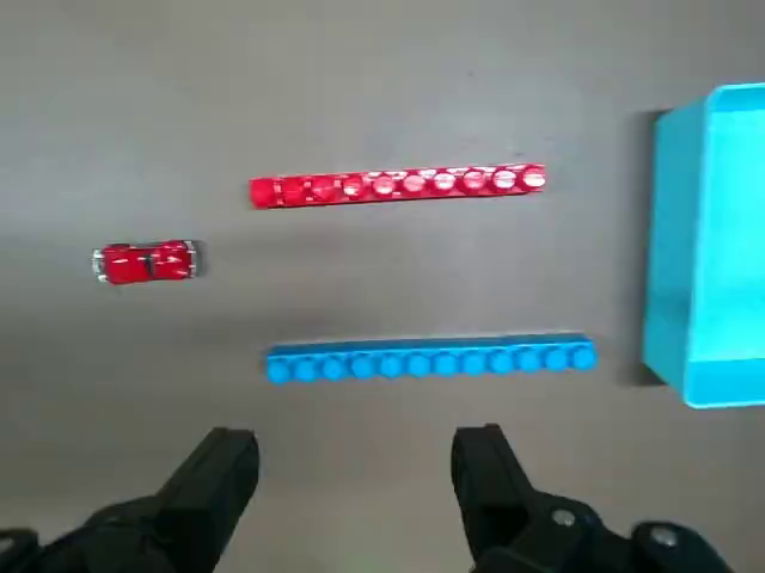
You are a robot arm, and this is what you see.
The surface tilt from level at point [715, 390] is 86 deg.
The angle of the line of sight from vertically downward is 11 deg.
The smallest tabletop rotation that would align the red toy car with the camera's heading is 86 deg.
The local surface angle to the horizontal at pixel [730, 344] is 1 deg.
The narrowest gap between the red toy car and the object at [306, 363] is 12.3 cm.
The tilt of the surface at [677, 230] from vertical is 5 deg.
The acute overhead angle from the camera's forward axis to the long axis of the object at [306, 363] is 88 deg.
